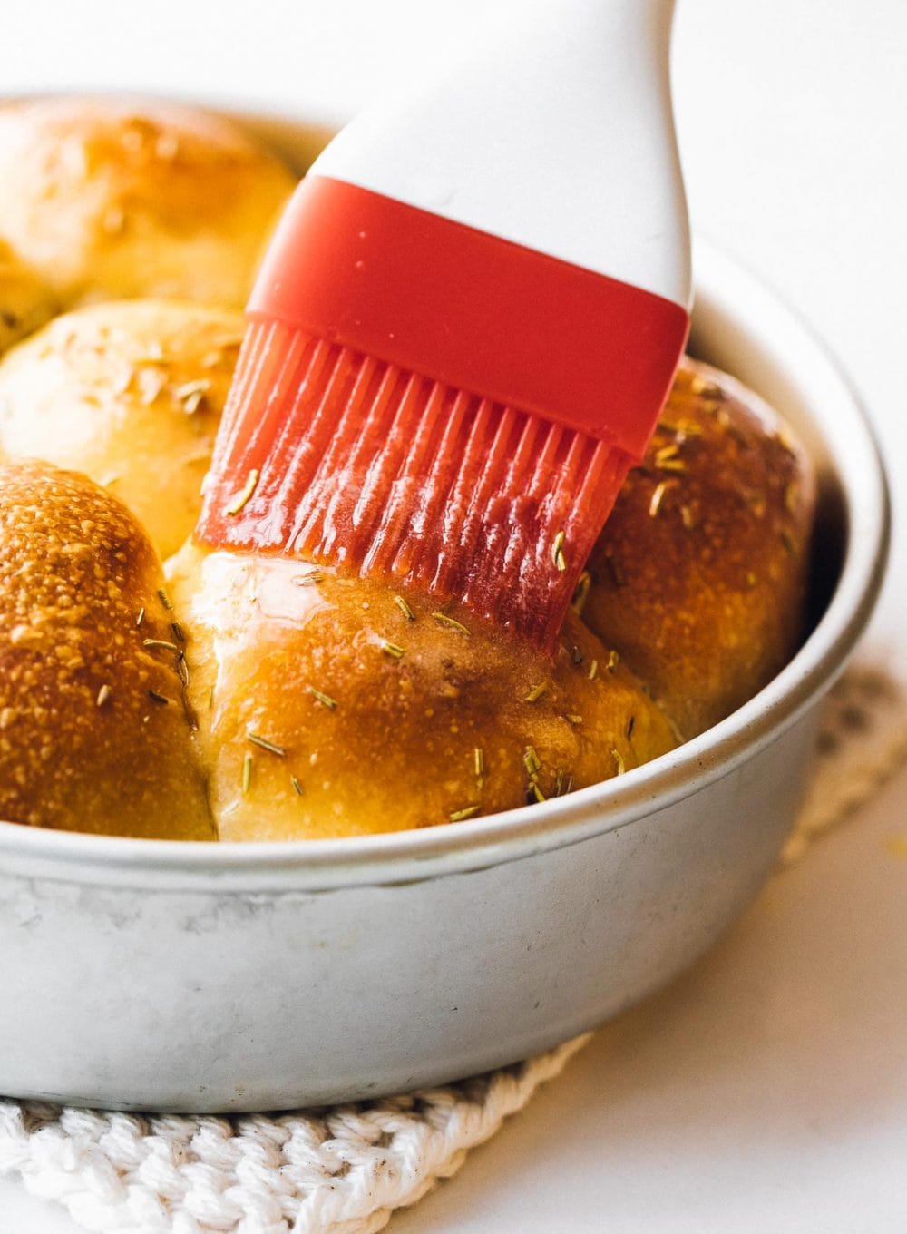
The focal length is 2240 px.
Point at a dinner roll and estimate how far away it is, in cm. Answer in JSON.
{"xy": [386, 705], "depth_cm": 23.5}
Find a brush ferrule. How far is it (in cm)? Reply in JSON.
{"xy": [472, 312], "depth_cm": 24.4}
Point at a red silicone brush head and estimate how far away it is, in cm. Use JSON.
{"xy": [437, 406], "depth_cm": 24.6}
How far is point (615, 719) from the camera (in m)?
0.251
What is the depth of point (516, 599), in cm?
24.5
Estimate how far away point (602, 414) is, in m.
0.245
